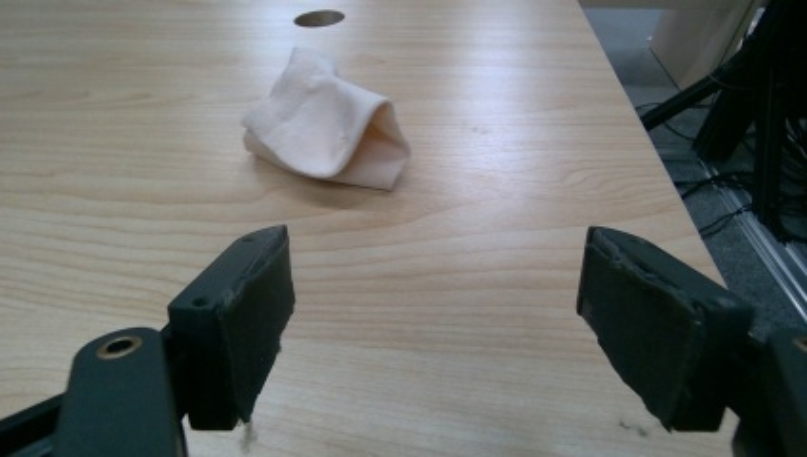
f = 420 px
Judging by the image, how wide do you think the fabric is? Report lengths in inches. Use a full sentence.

The real-world width of the fabric is close to 1.9 in.

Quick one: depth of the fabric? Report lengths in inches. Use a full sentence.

Along the camera's viewing axis, the fabric is 8.1 in out.

